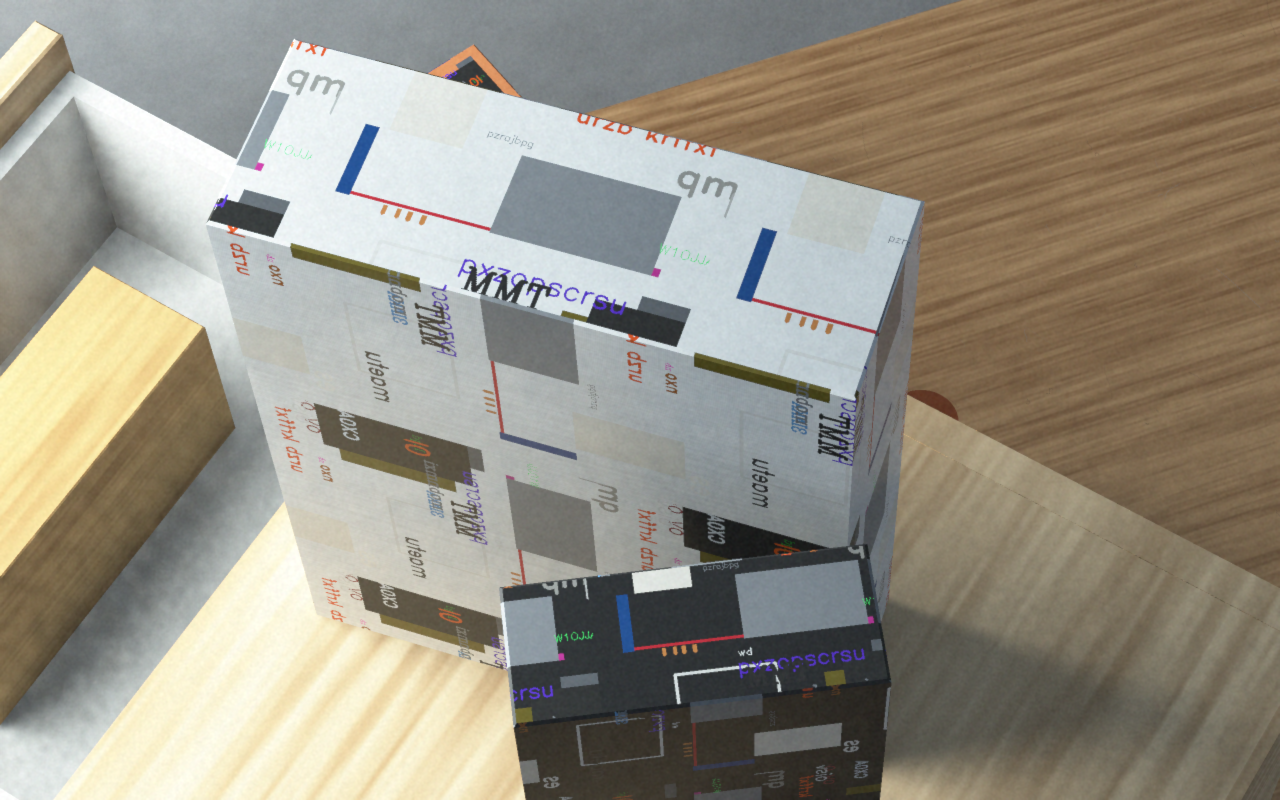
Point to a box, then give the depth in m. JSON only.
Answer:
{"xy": [552, 346], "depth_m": 0.724}

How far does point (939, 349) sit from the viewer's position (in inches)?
54.82

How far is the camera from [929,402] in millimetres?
1236

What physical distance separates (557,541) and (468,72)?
481 millimetres

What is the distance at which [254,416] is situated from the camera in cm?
108.8

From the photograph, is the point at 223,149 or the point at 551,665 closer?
the point at 551,665

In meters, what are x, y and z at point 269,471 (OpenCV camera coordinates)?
(-0.132, 0.025, 1.077)

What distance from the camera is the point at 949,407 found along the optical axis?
4.051 ft

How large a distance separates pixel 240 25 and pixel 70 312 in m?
0.545

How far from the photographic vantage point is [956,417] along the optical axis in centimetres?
123.2

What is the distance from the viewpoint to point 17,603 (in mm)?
999

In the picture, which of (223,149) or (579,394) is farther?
(223,149)

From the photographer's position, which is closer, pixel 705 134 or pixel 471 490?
pixel 471 490

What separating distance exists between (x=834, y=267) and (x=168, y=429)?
385 mm

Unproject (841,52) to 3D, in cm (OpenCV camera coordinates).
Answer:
(9.8, -17.0, 147.8)

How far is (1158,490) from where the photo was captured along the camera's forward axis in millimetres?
1353

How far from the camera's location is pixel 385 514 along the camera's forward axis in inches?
32.98

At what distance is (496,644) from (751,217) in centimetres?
21.4
